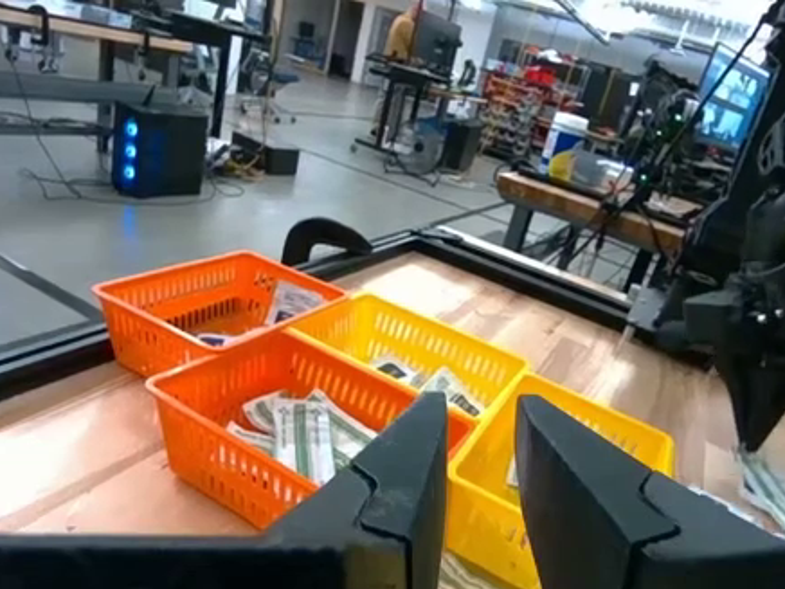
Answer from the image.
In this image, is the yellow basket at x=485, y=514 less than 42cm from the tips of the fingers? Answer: yes
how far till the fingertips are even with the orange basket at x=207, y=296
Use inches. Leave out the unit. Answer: 14.3
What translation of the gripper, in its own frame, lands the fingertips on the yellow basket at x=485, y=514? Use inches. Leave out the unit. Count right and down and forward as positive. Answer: [0.7, 5.4, 6.0]
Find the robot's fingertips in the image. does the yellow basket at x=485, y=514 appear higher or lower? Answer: lower
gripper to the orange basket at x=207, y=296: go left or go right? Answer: left
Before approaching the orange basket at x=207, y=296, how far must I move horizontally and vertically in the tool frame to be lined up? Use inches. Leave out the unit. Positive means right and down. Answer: [-7.7, 3.3]
